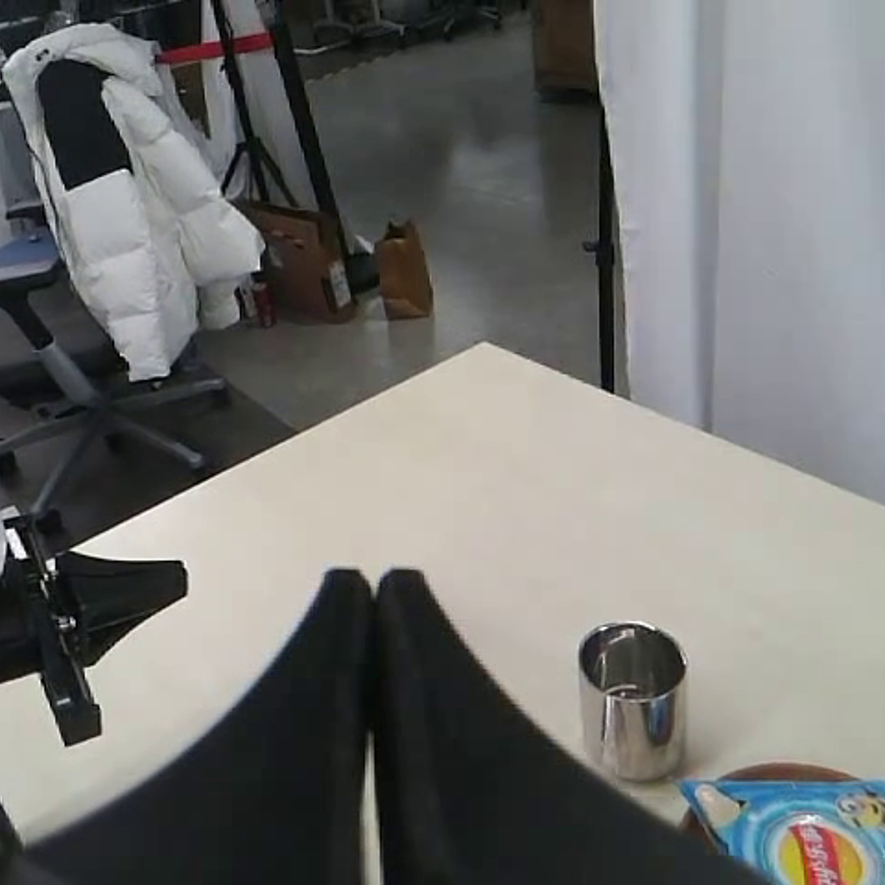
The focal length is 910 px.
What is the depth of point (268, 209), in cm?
299.3
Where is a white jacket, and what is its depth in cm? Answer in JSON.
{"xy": [122, 183], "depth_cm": 196.9}
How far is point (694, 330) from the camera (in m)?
1.17
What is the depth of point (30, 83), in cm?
197.6
